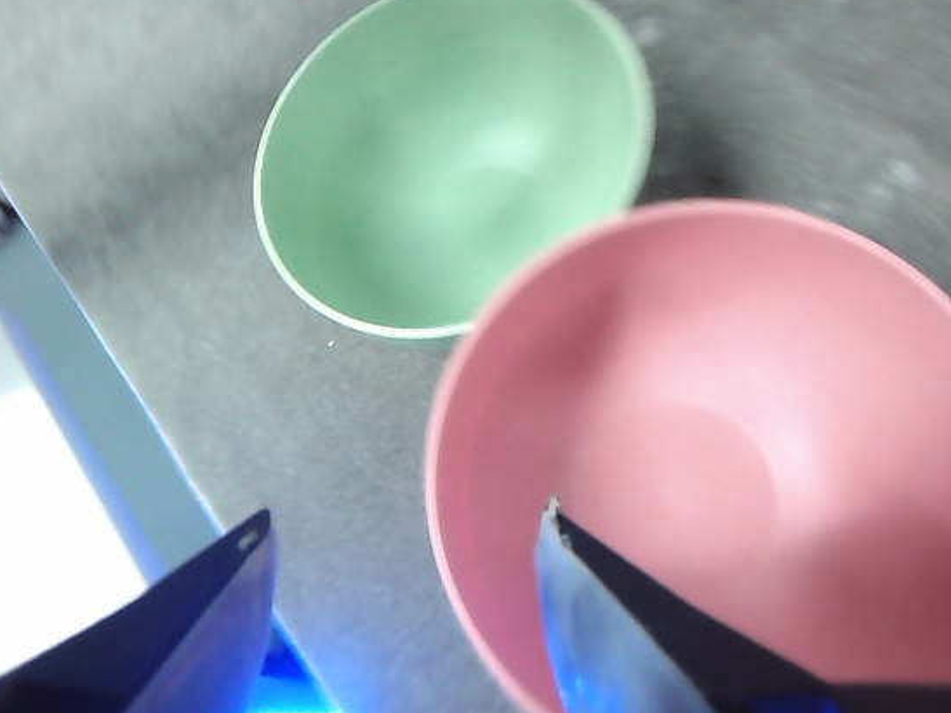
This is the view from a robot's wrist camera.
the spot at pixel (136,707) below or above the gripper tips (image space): below
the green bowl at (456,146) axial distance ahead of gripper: 25 cm
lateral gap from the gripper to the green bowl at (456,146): right by 2 cm
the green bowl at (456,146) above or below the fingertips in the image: above
